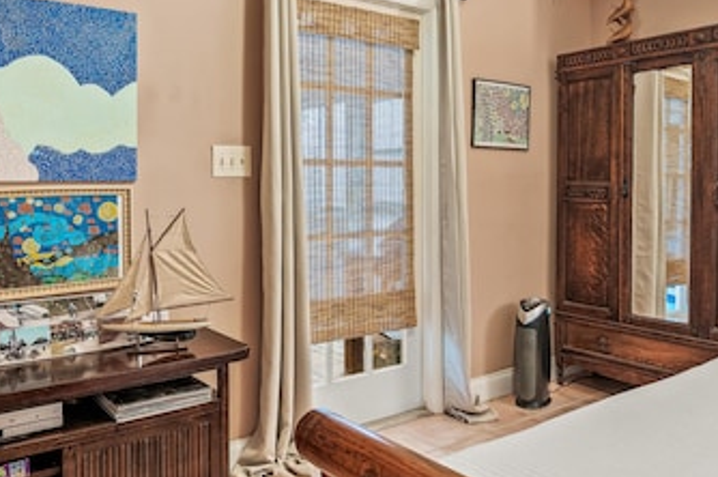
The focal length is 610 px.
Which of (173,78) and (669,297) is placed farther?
(669,297)

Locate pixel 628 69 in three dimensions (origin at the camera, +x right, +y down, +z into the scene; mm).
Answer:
(1458, -932, 3394)

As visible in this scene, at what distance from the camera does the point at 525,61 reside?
366 centimetres

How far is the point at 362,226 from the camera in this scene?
3087 mm

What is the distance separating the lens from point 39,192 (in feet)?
6.77

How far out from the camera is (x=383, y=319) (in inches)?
126

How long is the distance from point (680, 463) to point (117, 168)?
192 cm

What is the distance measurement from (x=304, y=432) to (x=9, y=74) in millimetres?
1603

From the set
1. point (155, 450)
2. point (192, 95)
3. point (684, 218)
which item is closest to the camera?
point (155, 450)

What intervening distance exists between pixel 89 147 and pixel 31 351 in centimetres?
73

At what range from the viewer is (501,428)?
3.25m

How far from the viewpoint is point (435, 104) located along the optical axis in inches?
127

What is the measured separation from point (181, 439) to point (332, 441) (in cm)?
112

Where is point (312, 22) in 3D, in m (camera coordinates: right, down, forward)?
(-0.22, -1.02, 2.79)

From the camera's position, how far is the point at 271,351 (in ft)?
8.52

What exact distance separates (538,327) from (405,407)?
0.84 m

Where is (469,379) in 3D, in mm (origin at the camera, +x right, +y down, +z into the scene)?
(578, 742, 3432)

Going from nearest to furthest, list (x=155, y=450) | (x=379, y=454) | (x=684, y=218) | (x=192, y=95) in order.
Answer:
(x=379, y=454), (x=155, y=450), (x=192, y=95), (x=684, y=218)

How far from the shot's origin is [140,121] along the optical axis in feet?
7.51

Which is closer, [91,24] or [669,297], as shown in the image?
[91,24]

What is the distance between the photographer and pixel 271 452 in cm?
265

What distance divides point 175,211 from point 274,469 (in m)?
1.14

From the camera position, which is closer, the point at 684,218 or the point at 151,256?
the point at 151,256
